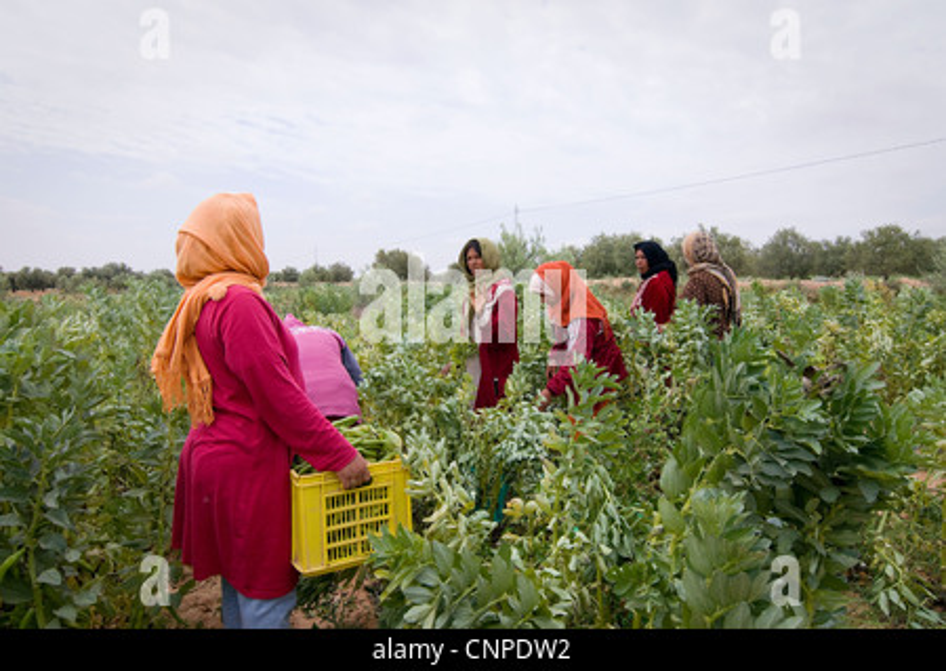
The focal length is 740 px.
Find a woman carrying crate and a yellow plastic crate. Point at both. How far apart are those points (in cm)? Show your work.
Woman carrying crate: pixel (240, 417), depth ≈ 209.9 cm
Yellow plastic crate: pixel (345, 516), depth ≈ 212.5 cm
Offset in the image plane ≈ 41.0 cm
Depth offset = 212.5 − 209.9 = 2.6 cm
Total distance = √(offset in the image plane² + depth offset²) = √(41.0² + 2.6²) = 41.1 cm
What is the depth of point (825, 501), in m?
1.780
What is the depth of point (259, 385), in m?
2.028
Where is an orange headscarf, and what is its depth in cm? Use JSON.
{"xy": [204, 280], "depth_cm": 213.9}
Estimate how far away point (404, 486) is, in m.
2.191
